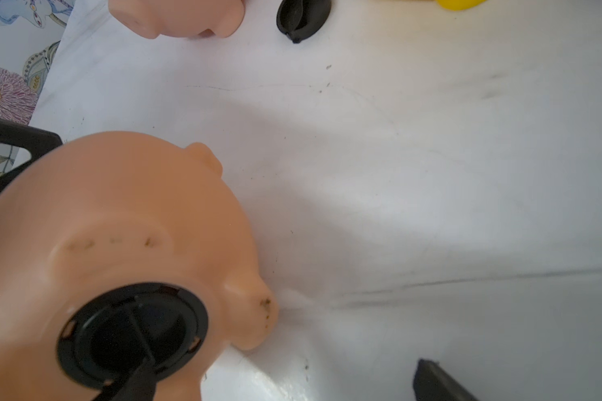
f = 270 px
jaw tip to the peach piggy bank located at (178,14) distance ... 20.5 centimetres
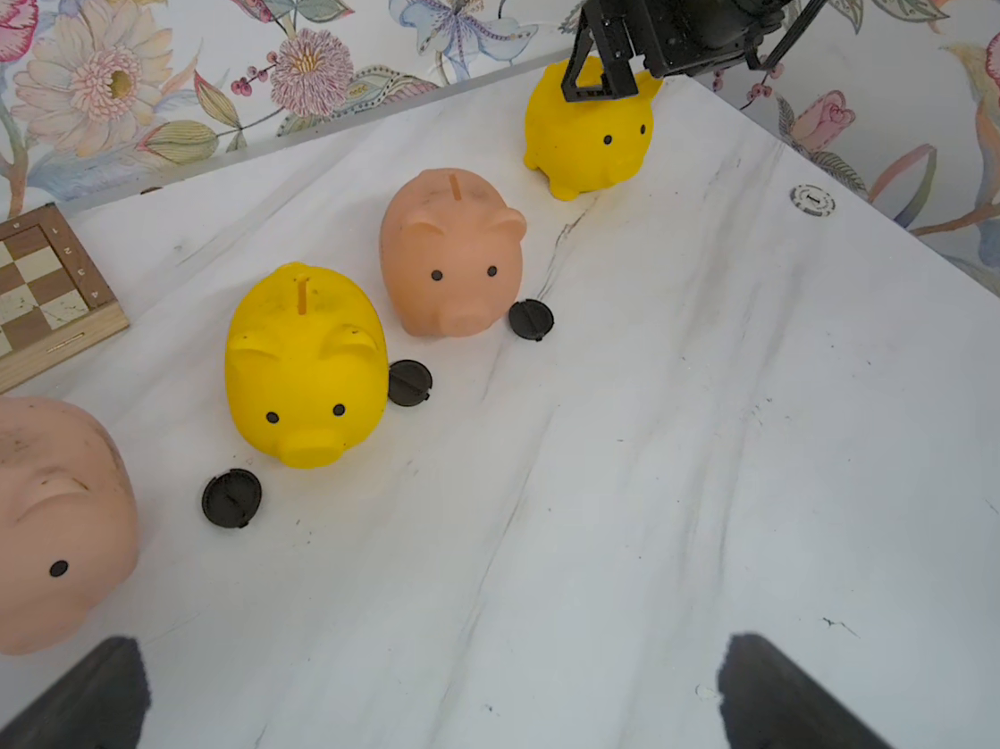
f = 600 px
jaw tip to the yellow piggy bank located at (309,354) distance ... 24.3 centimetres
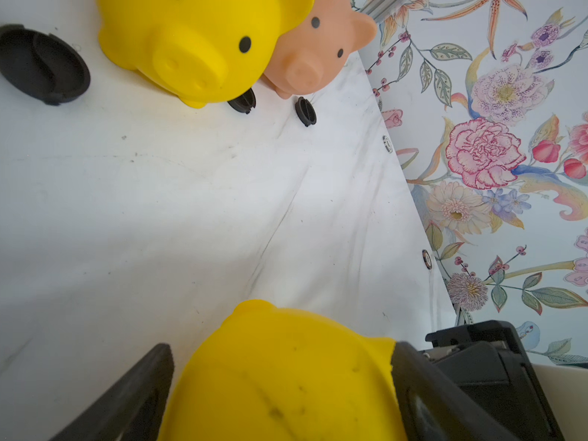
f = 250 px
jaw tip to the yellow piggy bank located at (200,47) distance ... 13.5 centimetres
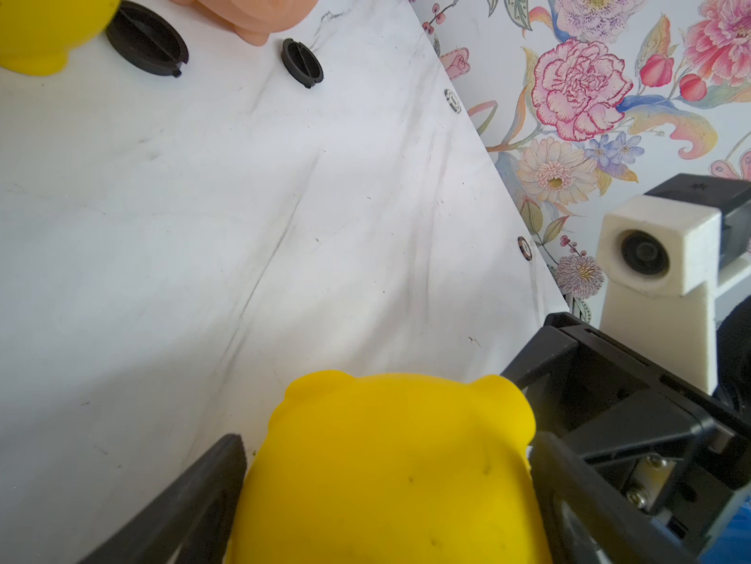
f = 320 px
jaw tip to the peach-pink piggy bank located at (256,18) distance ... 22.1 centimetres
